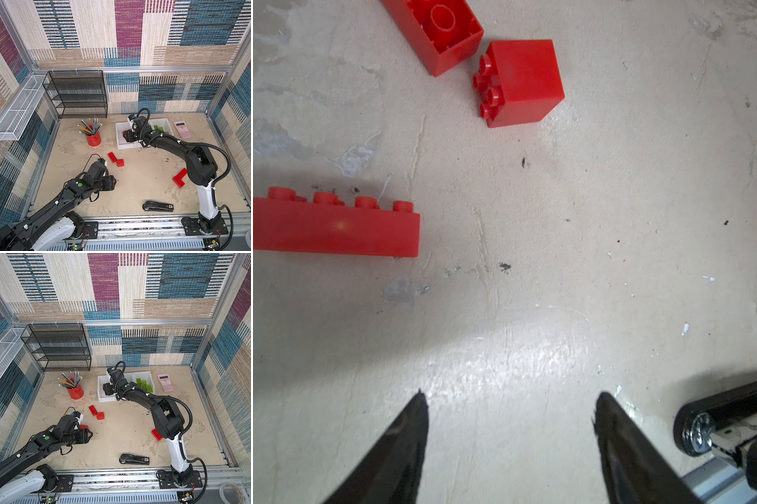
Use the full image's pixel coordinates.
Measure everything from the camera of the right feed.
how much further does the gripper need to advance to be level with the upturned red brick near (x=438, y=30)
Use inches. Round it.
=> roughly 5 inches
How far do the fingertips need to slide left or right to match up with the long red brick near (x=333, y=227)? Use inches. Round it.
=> left: 3 inches
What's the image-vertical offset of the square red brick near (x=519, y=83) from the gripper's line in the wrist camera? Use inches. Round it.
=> up: 4 inches
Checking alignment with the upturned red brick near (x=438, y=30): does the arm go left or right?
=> left
